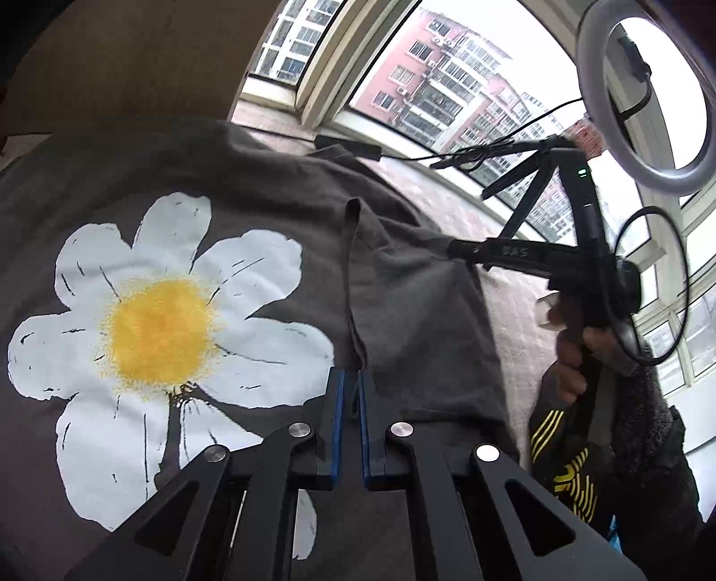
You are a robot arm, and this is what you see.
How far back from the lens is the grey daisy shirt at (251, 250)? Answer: about 161 millimeters
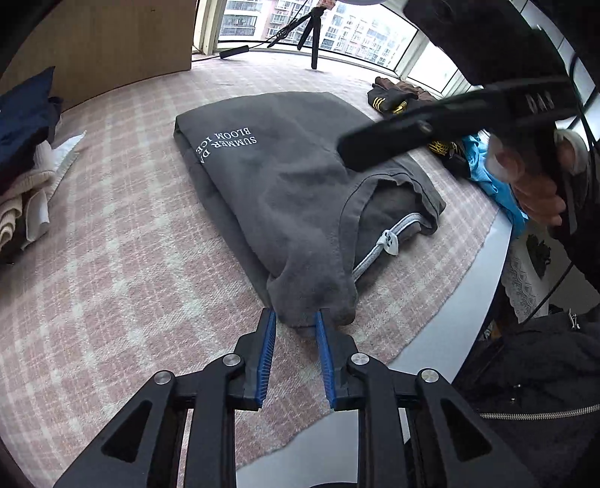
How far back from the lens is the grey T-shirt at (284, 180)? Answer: about 182 millimeters
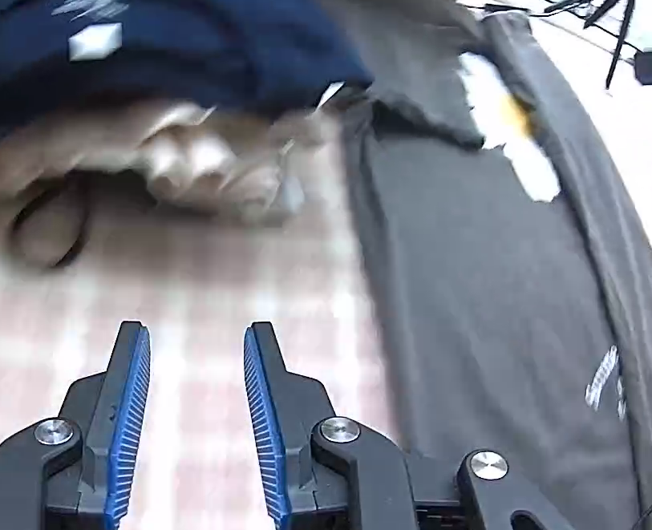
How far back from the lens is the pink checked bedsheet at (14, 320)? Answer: about 194 millimeters
